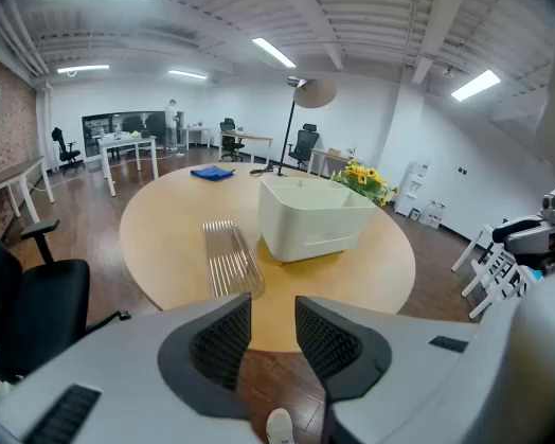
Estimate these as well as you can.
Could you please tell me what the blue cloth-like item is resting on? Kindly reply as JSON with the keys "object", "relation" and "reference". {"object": "blue cloth-like item", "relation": "on", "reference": "round table"}
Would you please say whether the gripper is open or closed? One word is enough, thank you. Open
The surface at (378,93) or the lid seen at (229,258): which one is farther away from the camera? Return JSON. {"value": "surface at (378,93)"}
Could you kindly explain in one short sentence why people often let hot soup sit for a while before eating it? They let it cool so that it doesn't burn their mouth.
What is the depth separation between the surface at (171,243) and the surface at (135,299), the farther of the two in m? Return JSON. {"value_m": 0.45}
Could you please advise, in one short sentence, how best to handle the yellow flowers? Please hold them gently by the stems or their container so the petals aren't crushed.
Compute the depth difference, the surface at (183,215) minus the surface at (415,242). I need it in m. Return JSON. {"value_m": -1.63}
